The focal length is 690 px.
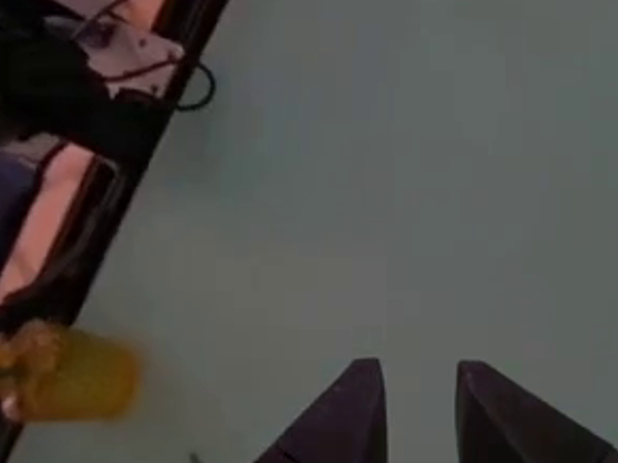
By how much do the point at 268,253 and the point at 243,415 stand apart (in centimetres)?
10.5

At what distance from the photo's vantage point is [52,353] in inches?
18.95

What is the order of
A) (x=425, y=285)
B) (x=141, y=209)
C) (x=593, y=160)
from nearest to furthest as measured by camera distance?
(x=593, y=160), (x=425, y=285), (x=141, y=209)

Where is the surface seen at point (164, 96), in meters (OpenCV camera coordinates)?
(-0.117, -0.109, 0.581)

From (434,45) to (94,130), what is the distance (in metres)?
0.281

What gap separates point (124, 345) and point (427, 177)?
0.285 meters

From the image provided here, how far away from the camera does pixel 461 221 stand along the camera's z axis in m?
0.363

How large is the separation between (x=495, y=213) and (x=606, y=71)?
0.087 meters

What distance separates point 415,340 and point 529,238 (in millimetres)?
81

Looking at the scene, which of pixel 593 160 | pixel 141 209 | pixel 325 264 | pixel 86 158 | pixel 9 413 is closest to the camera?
pixel 593 160

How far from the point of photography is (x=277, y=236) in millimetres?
458

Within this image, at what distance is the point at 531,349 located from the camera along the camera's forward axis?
12.42 inches

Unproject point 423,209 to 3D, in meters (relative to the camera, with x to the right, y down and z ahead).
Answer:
(0.065, -0.012, 0.383)

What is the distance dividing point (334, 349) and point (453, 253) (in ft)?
0.299

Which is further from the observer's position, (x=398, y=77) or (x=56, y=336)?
(x=56, y=336)

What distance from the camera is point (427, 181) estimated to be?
1.268 feet

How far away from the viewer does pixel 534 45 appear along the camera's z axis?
14.31 inches

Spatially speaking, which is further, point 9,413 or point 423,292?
point 9,413

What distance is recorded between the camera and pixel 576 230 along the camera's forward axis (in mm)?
317

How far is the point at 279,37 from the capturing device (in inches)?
20.33

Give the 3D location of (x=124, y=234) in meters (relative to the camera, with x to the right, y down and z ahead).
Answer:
(-0.151, 0.004, 0.583)

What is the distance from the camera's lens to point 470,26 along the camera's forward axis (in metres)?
0.398
